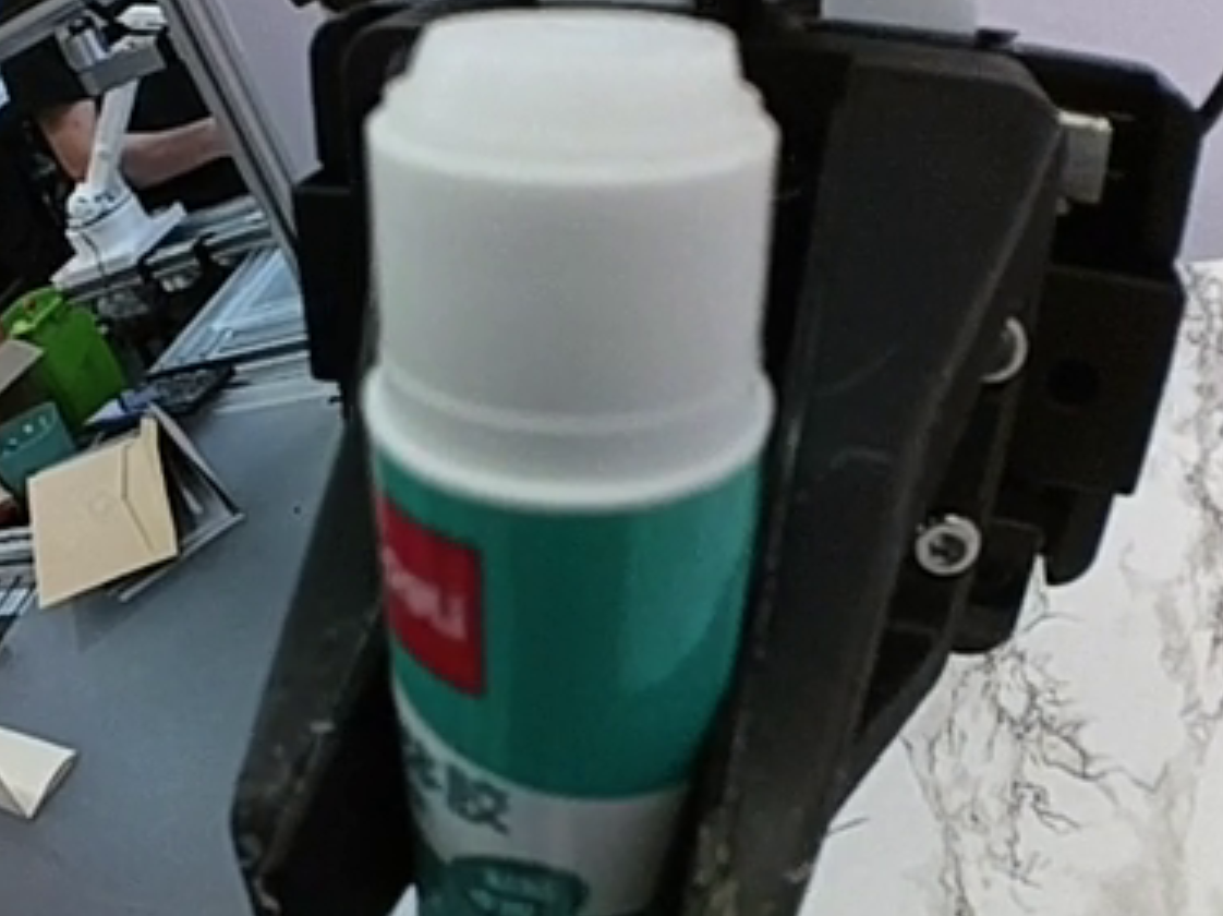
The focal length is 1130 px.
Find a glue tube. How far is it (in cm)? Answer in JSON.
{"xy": [573, 161], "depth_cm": 4.2}
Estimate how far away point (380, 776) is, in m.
0.07
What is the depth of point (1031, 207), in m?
0.08
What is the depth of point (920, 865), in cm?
41.1
